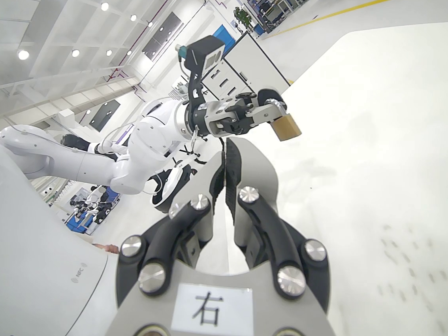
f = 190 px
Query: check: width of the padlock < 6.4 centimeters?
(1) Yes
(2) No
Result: (1) Yes
